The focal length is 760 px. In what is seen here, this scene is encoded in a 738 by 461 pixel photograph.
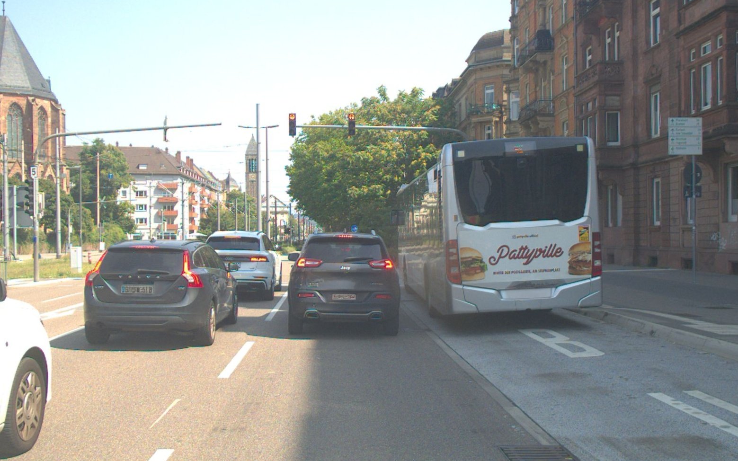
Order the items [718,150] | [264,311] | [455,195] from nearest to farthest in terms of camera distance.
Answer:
1. [455,195]
2. [264,311]
3. [718,150]

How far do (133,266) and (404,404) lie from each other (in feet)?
17.5

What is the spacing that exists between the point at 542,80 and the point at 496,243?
38733mm

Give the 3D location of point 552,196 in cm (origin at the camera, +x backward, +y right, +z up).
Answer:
(-1226, 291, 52)

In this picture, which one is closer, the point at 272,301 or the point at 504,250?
the point at 504,250

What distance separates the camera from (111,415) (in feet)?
21.6

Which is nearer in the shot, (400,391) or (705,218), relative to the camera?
(400,391)

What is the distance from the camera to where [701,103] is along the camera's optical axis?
25381mm

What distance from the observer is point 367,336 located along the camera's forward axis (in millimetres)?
12247

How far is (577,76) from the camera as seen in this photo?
37.1 m

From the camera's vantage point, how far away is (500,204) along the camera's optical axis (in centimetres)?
1222

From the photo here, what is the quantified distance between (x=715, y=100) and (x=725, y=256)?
5013mm

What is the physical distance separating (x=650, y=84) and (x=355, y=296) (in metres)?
24.6

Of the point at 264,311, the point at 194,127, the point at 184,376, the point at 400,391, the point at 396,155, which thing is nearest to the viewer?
the point at 400,391

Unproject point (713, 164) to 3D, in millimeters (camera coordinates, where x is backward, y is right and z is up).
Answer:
(-26251, 11652, 2113)

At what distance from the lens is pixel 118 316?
10258 millimetres

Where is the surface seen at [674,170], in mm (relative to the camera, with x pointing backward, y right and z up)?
(-30081, 11879, 2240)

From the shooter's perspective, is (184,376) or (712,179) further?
(712,179)

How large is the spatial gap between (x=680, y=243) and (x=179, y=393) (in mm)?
26155

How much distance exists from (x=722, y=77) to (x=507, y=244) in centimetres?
1540

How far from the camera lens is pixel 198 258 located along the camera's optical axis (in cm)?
1089

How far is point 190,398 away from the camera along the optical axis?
739cm

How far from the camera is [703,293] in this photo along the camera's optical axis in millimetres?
18498
